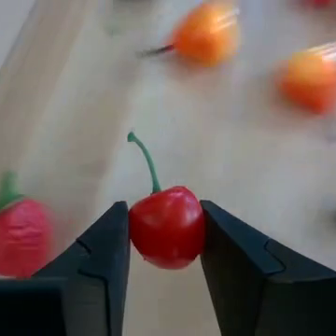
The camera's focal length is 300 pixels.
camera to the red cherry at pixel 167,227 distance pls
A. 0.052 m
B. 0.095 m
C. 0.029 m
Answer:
B.
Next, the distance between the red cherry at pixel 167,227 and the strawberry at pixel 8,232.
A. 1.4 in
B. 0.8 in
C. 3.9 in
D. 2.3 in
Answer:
D.
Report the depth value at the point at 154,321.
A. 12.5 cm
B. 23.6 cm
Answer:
A.
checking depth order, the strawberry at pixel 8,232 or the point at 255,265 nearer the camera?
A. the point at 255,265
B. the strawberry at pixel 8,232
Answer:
A.
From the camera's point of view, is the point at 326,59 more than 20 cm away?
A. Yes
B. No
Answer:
B.
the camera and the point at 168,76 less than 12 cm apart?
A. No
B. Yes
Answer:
A.
